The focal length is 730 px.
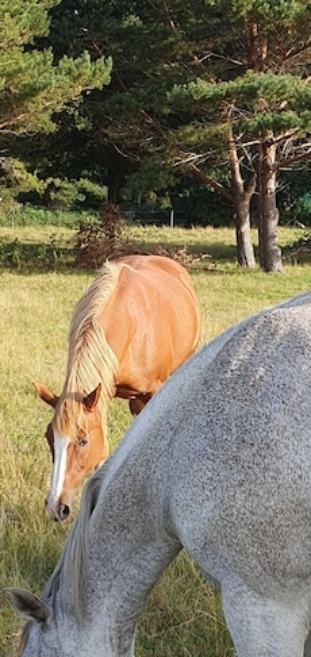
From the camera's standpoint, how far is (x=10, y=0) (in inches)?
535

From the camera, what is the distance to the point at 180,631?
2.98 meters

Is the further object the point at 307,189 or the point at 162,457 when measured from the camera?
the point at 307,189

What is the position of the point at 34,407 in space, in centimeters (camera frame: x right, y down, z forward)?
(-102, 67, 616)

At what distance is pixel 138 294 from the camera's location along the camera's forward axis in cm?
535

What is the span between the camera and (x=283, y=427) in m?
1.69

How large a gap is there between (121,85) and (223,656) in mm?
17233

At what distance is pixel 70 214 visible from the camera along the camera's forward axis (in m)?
33.8

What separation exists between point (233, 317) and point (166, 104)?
23.7 ft

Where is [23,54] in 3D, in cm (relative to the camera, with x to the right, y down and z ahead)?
(-267, -554, 1509)

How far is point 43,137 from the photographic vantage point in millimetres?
19389

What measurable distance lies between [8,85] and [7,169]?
266 centimetres

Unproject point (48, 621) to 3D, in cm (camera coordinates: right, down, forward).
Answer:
(-29, 80, 197)

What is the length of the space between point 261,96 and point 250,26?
219 cm

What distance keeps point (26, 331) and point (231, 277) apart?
7817mm

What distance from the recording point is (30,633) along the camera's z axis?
2.00 metres

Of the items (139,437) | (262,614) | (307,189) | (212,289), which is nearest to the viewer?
(262,614)

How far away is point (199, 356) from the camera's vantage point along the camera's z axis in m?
2.10

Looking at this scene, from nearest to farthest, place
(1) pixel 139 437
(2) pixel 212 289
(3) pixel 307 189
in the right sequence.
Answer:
(1) pixel 139 437, (2) pixel 212 289, (3) pixel 307 189

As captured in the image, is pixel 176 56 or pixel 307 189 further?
pixel 307 189

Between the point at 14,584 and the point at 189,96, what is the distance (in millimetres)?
12729

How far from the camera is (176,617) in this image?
3.07 metres
